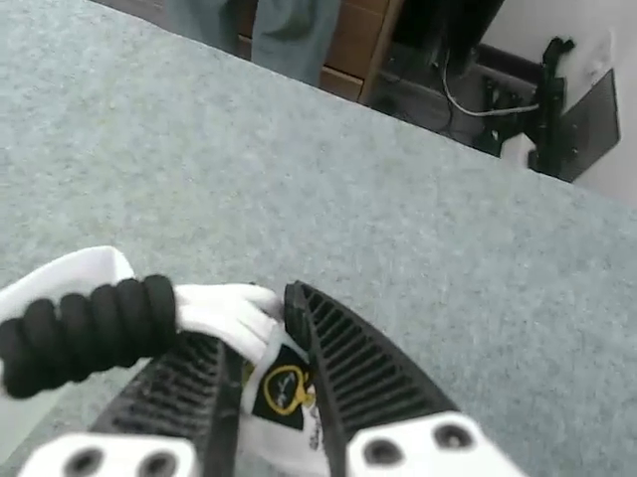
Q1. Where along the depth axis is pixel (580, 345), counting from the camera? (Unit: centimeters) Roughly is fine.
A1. 36

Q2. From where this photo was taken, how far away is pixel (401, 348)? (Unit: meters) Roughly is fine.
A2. 0.34

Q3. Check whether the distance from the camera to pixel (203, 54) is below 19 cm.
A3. no

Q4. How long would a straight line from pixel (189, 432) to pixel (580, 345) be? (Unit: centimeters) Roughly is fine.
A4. 37

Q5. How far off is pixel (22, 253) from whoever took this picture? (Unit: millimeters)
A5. 330

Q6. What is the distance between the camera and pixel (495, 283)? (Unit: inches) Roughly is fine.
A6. 15

